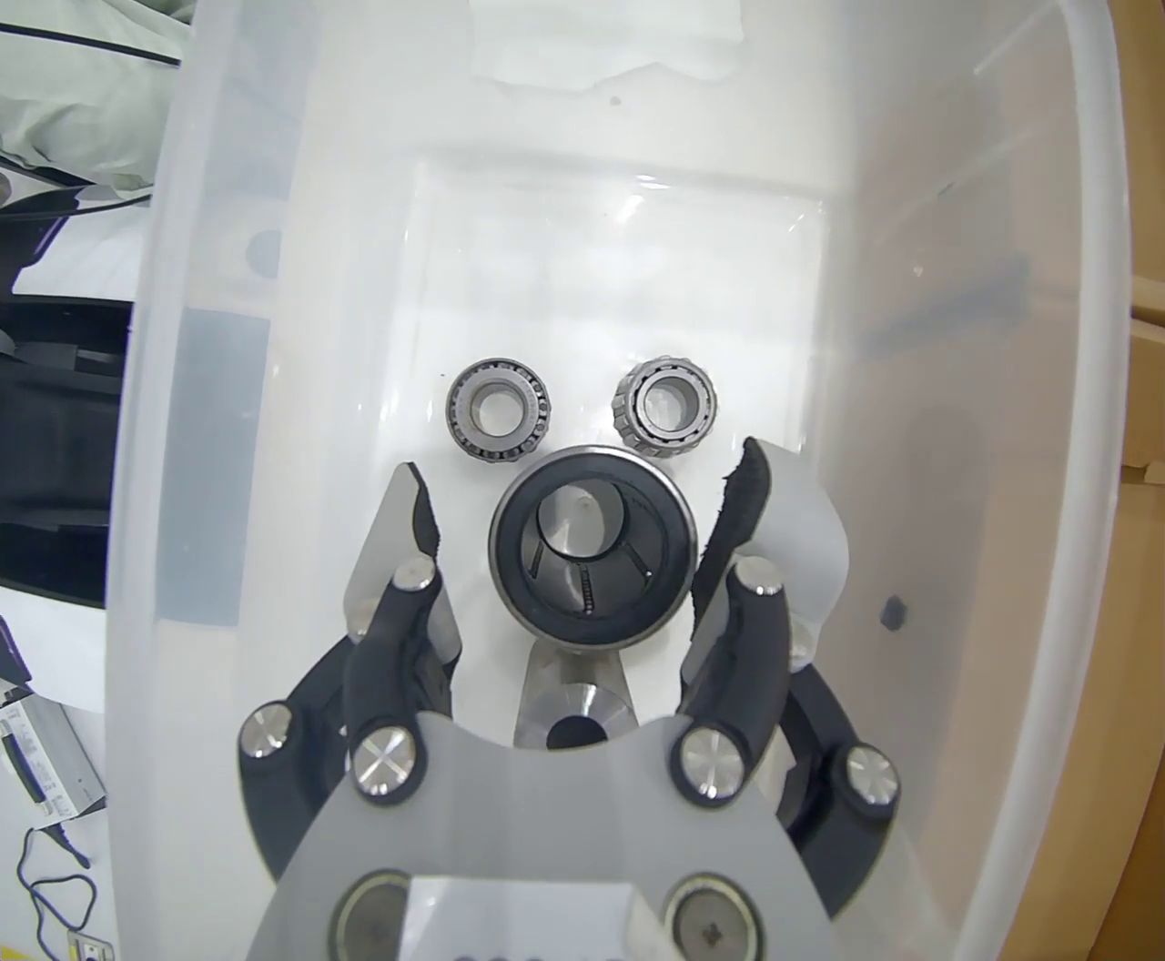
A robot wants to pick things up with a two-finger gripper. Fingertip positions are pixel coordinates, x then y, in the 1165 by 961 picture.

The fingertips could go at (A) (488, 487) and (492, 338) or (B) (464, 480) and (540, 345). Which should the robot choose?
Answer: A

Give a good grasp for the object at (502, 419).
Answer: [[498, 485], [509, 339]]

